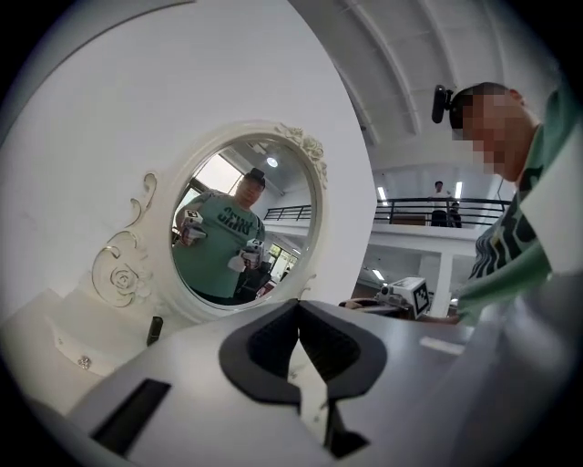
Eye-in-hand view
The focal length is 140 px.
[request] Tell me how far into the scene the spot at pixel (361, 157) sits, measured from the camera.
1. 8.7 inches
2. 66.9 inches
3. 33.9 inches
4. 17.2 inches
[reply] 3. 33.9 inches
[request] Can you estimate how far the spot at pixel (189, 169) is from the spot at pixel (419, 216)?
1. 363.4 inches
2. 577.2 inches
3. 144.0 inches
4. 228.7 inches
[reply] 3. 144.0 inches
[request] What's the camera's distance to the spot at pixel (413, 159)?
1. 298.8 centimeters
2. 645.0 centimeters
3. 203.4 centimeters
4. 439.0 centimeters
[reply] 1. 298.8 centimeters
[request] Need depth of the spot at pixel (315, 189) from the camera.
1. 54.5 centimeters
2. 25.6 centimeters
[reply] 1. 54.5 centimeters
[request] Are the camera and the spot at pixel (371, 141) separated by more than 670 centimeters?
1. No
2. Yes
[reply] 1. No
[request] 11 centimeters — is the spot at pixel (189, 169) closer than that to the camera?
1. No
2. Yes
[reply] 1. No
